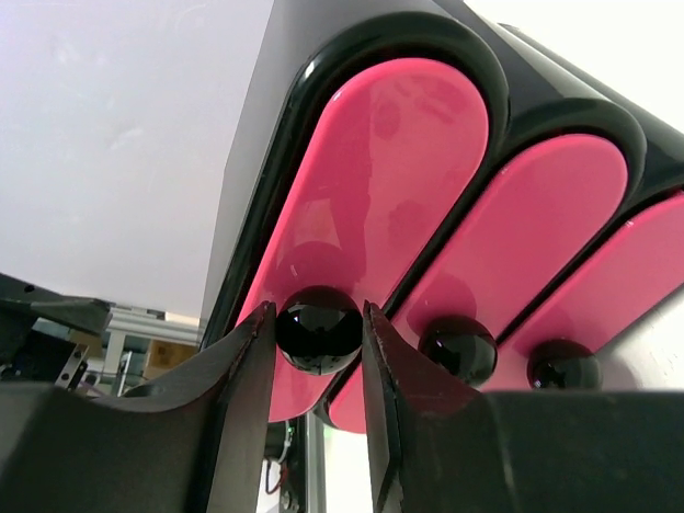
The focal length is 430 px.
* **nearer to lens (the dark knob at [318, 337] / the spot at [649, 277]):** The dark knob at [318, 337]
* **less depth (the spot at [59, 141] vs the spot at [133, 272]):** The spot at [59, 141]
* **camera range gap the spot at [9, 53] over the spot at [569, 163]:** 351 millimeters
